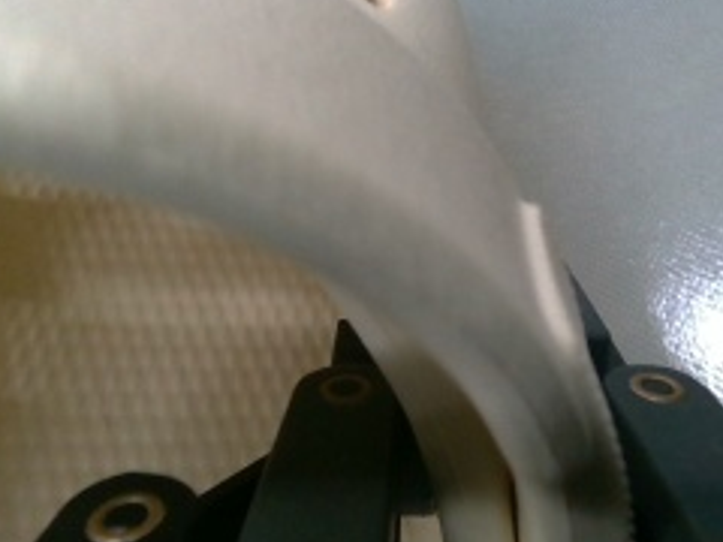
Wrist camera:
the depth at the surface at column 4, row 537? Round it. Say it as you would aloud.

thirteen centimetres

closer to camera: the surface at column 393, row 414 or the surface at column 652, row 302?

the surface at column 393, row 414

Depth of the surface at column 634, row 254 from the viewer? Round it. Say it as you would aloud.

fourteen centimetres

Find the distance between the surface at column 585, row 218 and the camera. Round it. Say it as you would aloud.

fifteen centimetres

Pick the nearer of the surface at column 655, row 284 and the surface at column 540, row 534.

the surface at column 540, row 534

